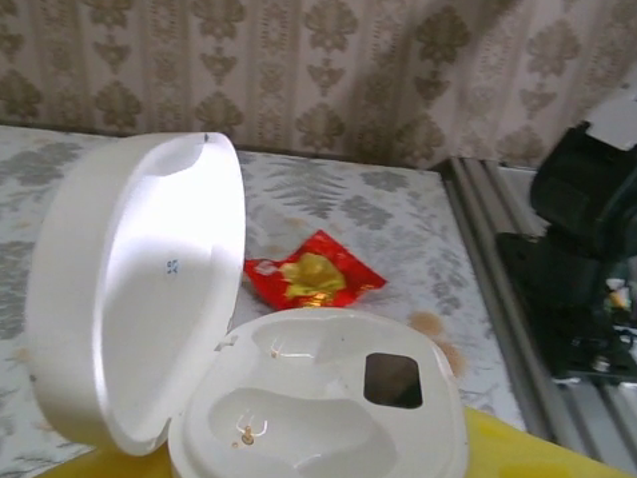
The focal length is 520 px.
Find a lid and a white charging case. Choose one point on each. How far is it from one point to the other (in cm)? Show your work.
Lid: pixel (139, 253), depth ≈ 7.3 cm
White charging case: pixel (314, 463), depth ≈ 6.3 cm
Offset across the image ≈ 3.5 cm
Depth offset = 7.3 − 6.3 = 1.0 cm
Total distance = √(offset across the image² + depth offset²) = √(3.5² + 1.0²) = 3.6 cm
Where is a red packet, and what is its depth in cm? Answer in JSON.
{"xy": [323, 275], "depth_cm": 44.8}
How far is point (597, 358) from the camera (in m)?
0.405
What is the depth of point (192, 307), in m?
0.089
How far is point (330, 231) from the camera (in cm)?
54.1
